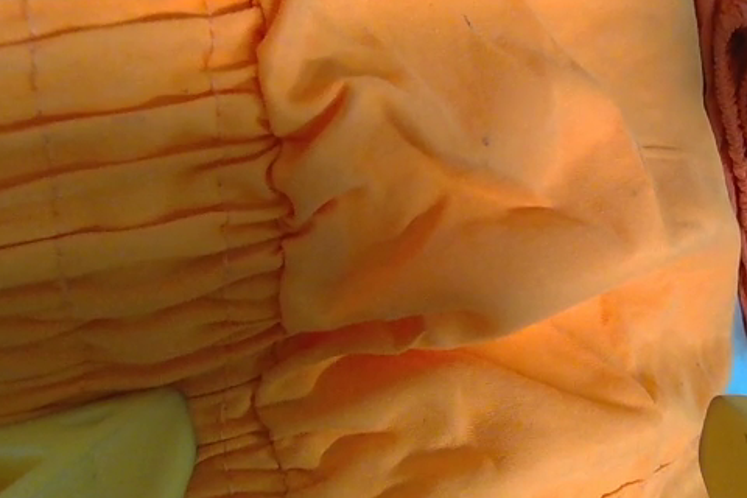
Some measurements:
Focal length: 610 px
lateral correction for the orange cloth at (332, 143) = Left.
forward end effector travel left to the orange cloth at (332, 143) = 2.2 cm.
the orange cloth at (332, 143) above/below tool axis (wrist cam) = 3.7 cm up.
